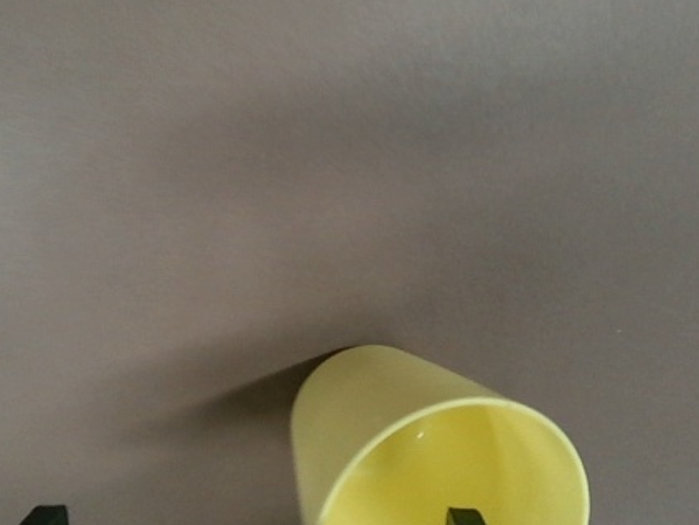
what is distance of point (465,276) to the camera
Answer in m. 0.245 m
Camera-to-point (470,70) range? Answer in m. 0.233 m
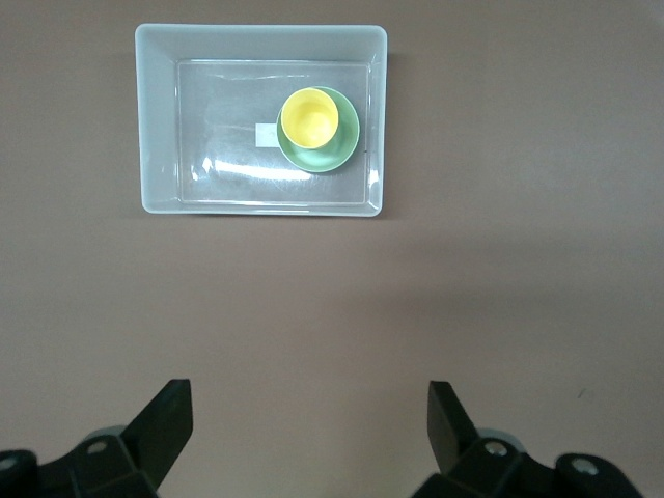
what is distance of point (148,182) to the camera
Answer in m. 0.548 m
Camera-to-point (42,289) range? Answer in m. 0.652 m
